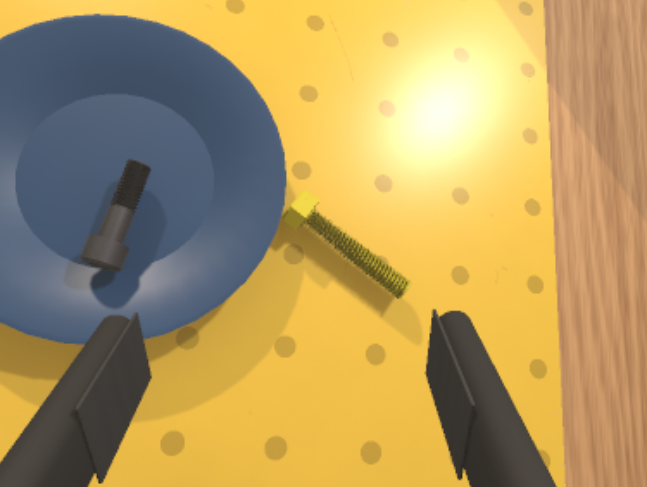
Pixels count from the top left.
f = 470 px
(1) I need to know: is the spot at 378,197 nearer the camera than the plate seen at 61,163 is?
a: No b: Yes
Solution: a
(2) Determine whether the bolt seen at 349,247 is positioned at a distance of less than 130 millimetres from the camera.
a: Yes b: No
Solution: b
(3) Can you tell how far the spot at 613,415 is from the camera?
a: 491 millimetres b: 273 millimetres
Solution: b
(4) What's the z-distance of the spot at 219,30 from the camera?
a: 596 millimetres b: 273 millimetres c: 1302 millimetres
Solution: b
